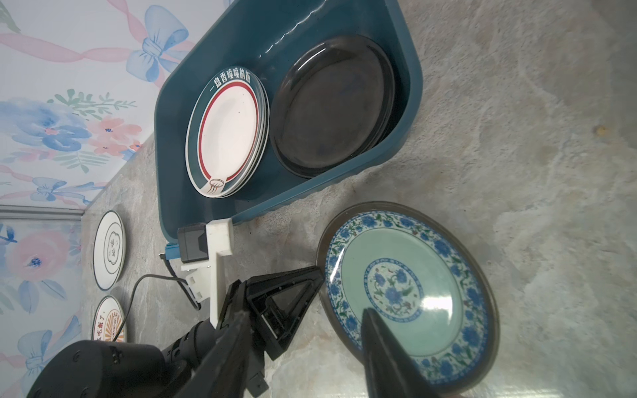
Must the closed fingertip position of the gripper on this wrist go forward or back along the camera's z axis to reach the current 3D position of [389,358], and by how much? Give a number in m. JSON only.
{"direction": "back", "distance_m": 0.026}

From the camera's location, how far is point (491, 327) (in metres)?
0.155

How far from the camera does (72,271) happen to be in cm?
71.2

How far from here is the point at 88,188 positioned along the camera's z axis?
2.195ft

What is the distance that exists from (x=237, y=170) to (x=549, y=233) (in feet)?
1.039

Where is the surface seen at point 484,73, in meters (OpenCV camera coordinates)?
(0.160, -0.104, 0.197)

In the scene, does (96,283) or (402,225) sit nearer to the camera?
(402,225)

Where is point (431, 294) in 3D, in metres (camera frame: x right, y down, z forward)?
(0.103, 0.072, 0.180)

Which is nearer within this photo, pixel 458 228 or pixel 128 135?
pixel 458 228

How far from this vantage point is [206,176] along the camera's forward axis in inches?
13.67

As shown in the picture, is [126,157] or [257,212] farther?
[126,157]

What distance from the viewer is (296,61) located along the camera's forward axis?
10.77 inches

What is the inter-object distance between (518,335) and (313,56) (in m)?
0.310

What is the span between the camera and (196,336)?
21.2cm

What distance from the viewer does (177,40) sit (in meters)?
0.391

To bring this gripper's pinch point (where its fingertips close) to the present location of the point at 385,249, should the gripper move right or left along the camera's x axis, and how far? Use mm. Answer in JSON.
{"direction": "right", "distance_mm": 73}

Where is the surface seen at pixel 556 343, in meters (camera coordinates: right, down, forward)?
(0.180, 0.095, 0.159)

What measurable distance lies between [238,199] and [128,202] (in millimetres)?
402

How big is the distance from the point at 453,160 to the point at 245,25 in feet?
0.968

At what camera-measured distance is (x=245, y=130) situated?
31.0cm

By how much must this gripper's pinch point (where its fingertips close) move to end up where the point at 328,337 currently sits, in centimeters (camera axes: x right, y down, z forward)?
(2.6, 9.3, 15.2)

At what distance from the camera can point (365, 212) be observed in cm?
20.8

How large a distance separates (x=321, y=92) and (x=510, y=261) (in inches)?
9.13

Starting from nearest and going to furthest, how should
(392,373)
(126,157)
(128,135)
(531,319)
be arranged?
(392,373), (531,319), (128,135), (126,157)

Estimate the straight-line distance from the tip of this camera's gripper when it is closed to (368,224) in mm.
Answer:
131

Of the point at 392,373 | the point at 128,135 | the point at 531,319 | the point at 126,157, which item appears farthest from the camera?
the point at 126,157

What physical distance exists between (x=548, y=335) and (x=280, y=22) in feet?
1.307
